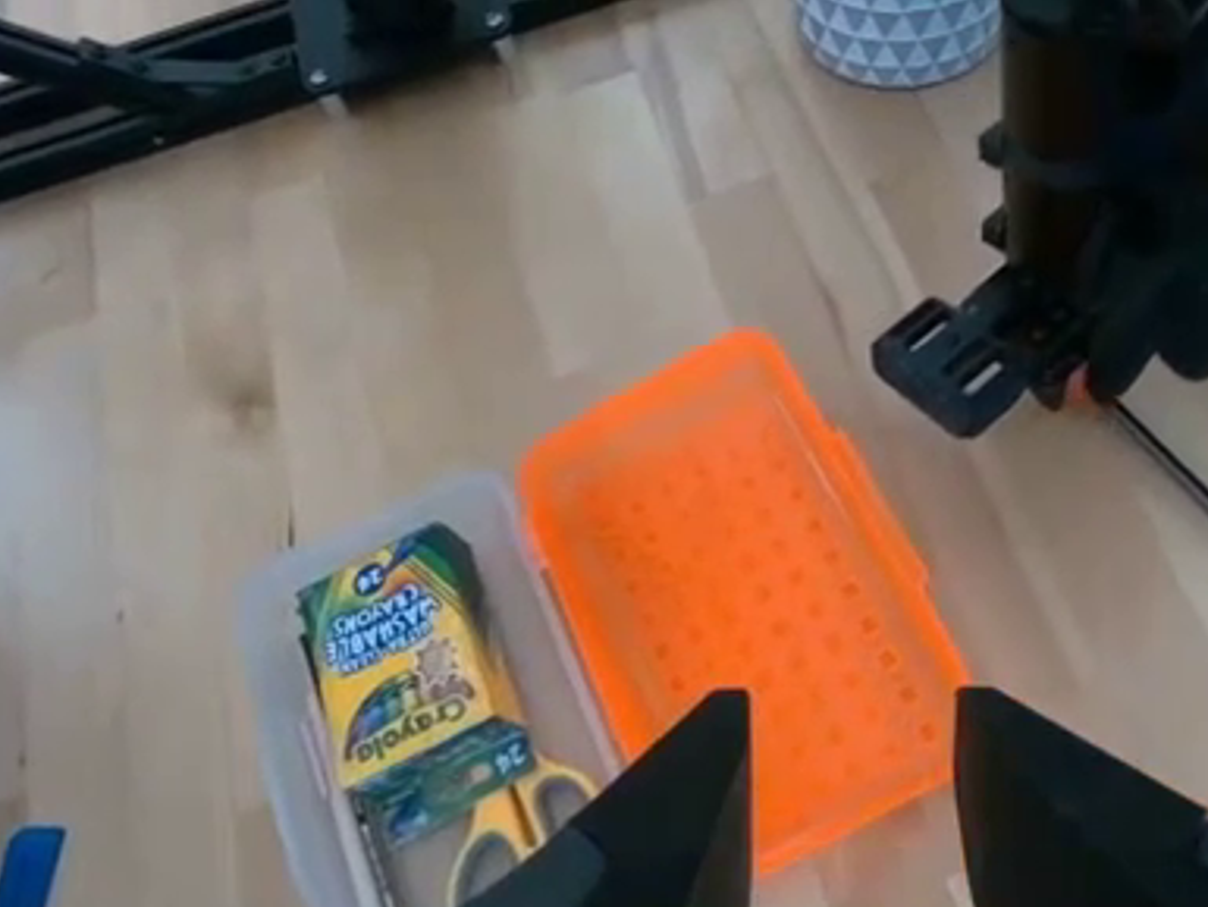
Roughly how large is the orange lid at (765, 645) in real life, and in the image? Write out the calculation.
Physical size: about 21.8 cm
Endpoints: (629, 389), (860, 824)
Size in pixels = sqrt((860 - 629)^2 + (824 - 389)^2) = 493 px
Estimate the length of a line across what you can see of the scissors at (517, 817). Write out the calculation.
Physical size: about 6.4 cm
Endpoints: (452, 879), (569, 769)
Size in pixels = sqrt((569 - 452)^2 + (879 - 769)^2) = 161 px
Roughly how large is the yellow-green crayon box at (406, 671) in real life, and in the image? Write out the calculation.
Physical size: about 12.0 cm
Endpoints: (370, 554), (453, 821)
Size in pixels = sqrt((453 - 370)^2 + (821 - 554)^2) = 280 px
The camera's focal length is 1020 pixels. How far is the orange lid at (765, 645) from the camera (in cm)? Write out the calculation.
Distance = focal length * physical size / size in pixels = 1020 * 21.8 / 493 = 45.1 cm
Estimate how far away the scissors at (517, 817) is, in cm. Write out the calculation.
Distance = focal length * physical size / size in pixels = 1020 * 6.4 / 161 = 40.5 cm
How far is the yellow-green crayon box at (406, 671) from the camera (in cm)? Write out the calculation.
Distance = focal length * physical size / size in pixels = 1020 * 12.0 / 280 = 43.7 cm
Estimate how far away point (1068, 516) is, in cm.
45.4
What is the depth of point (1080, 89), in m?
0.31
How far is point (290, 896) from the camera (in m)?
0.43
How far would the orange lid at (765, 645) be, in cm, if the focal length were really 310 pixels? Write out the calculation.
Distance = focal length * physical size / size in pixels = 310 * 21.8 / 493 = 13.7 cm
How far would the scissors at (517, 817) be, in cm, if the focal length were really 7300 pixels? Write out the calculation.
Distance = focal length * physical size / size in pixels = 7300 * 6.4 / 161 = 290.2 cm
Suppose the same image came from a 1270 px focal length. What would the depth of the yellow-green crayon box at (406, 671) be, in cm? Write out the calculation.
Distance = focal length * physical size / size in pixels = 1270 * 12.0 / 280 = 54.4 cm
